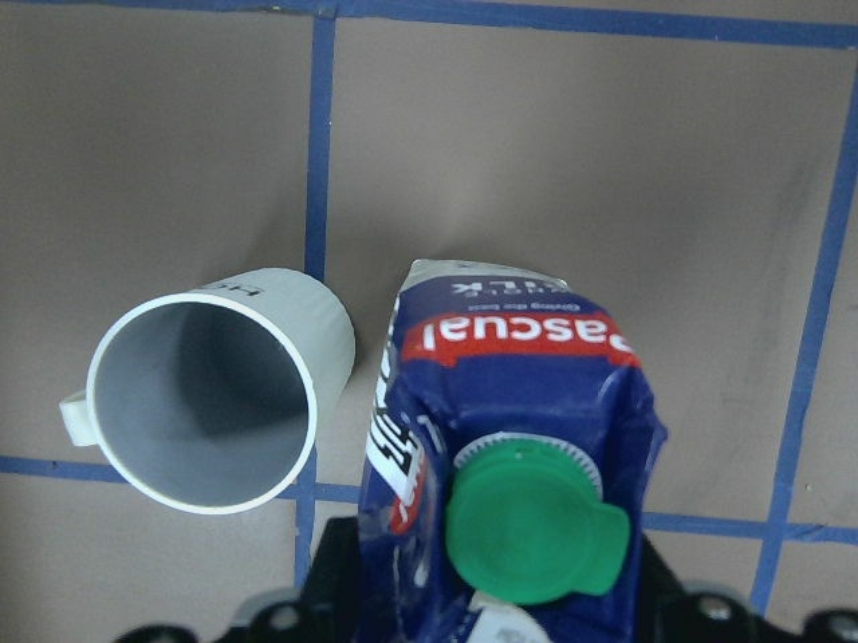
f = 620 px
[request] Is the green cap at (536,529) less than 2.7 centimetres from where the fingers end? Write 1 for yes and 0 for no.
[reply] 0
